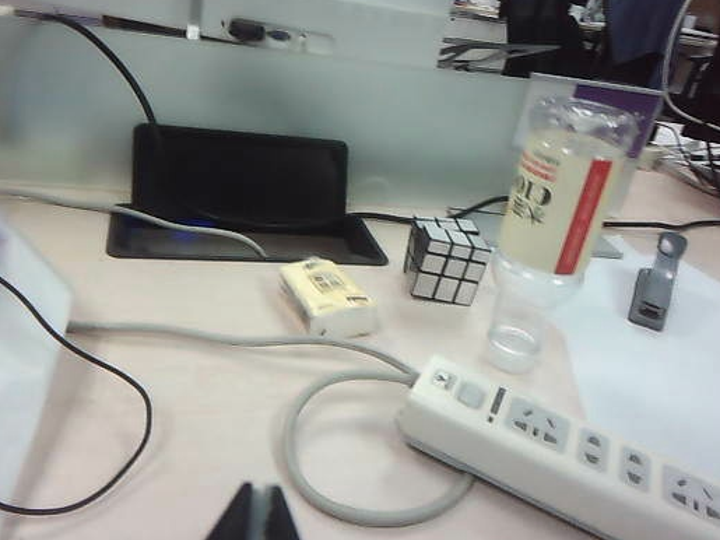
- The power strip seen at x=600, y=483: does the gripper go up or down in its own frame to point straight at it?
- Down.
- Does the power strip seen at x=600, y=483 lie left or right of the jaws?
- Right.
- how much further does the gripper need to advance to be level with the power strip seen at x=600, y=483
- 17.3 centimeters.
